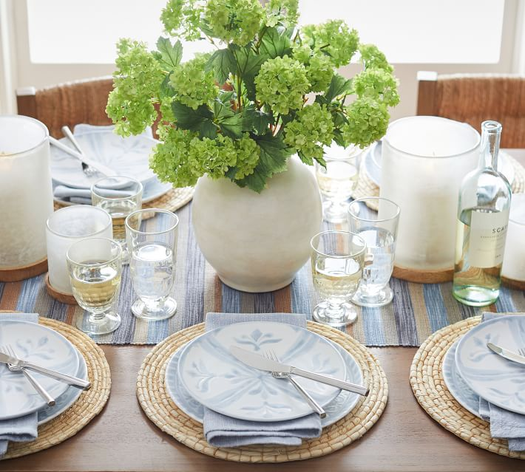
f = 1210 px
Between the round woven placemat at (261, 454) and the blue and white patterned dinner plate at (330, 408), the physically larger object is the round woven placemat.
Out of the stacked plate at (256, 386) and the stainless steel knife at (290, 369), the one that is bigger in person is the stacked plate.
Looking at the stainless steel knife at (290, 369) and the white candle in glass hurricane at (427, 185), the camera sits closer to the stainless steel knife.
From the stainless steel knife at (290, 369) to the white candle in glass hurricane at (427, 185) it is 0.4 m.
